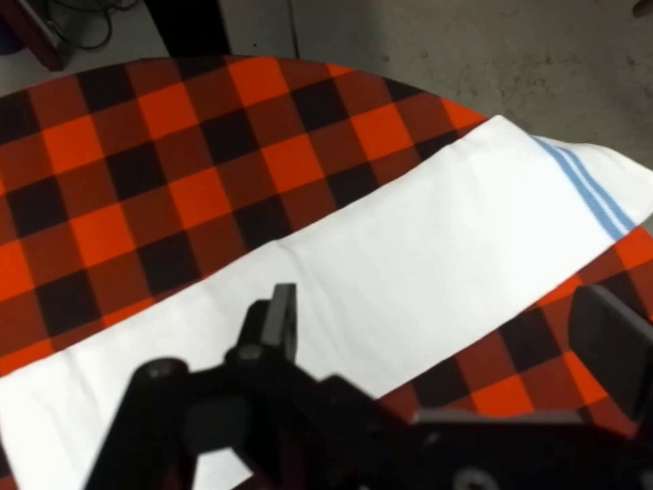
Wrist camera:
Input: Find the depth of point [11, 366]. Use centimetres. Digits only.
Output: 37.9
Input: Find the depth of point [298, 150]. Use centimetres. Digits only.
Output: 42.0
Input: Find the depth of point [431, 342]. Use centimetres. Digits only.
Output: 38.7
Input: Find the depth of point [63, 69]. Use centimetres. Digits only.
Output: 125.3
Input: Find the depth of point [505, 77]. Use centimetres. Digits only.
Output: 125.9
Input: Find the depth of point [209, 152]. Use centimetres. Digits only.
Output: 41.8
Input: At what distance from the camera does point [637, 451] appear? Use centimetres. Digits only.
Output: 7.7
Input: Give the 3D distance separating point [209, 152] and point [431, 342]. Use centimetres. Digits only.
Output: 23.8
